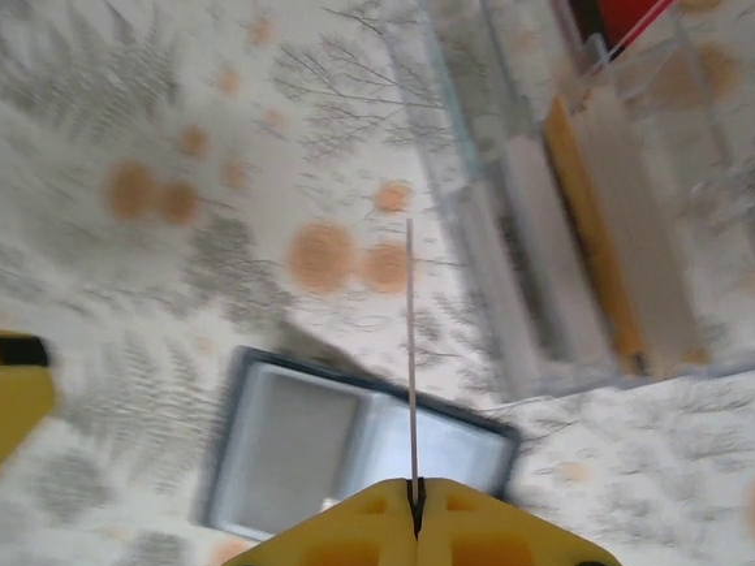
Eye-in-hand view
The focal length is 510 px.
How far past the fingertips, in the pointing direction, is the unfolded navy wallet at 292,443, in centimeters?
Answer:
It's 15.0 cm.
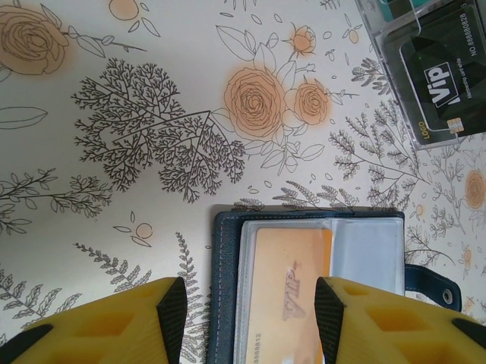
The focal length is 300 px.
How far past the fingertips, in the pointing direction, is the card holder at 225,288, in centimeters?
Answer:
It's 4.3 cm.
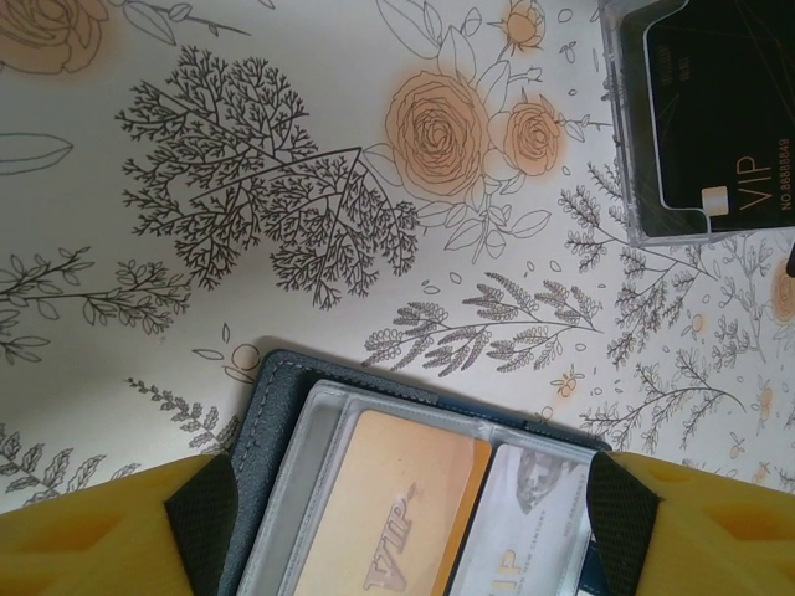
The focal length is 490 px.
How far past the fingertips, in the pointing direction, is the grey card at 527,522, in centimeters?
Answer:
It's 5.3 cm.
